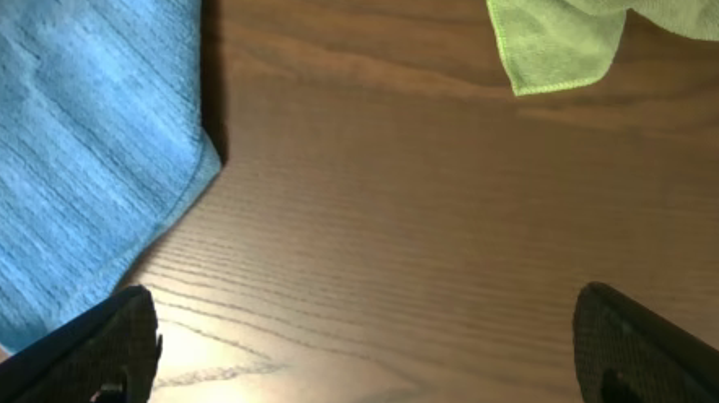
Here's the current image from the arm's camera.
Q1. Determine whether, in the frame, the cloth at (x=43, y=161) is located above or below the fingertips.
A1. above

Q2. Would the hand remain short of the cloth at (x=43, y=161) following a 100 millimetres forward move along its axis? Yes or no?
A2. yes

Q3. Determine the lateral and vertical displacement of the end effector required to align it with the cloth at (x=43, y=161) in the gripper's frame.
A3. left: 207 millimetres, down: 88 millimetres

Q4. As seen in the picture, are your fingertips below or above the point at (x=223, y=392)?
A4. above

